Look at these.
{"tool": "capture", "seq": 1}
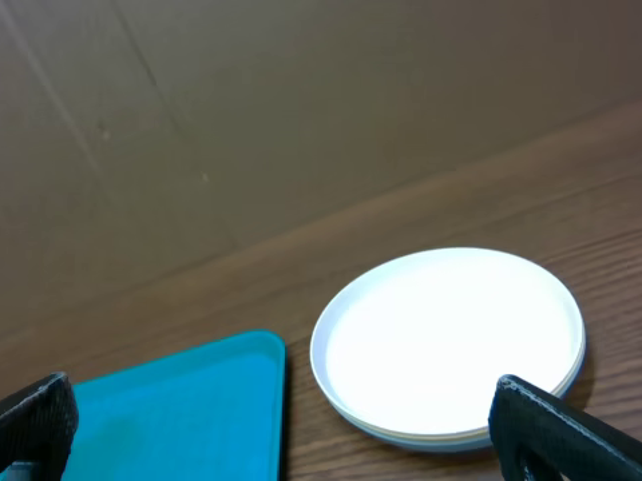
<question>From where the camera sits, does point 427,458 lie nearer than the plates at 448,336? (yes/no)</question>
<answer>Yes</answer>
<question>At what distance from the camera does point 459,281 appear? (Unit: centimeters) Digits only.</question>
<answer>37.6</answer>
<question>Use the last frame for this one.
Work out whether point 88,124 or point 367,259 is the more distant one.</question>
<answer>point 88,124</answer>
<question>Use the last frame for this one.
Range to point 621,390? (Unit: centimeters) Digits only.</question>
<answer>26.7</answer>
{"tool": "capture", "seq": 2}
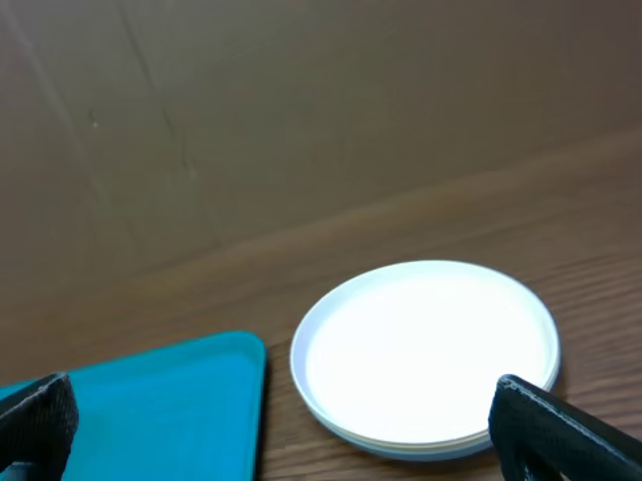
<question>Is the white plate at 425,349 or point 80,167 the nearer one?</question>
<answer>white plate at 425,349</answer>
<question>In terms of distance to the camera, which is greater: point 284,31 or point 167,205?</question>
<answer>point 167,205</answer>
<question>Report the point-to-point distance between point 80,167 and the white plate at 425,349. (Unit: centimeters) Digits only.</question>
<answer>52.5</answer>
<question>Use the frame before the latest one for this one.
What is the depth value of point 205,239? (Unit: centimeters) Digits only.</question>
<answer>65.0</answer>
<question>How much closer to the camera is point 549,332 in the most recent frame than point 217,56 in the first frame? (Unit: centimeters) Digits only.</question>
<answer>24.3</answer>
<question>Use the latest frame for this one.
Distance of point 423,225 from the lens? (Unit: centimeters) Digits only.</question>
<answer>52.6</answer>
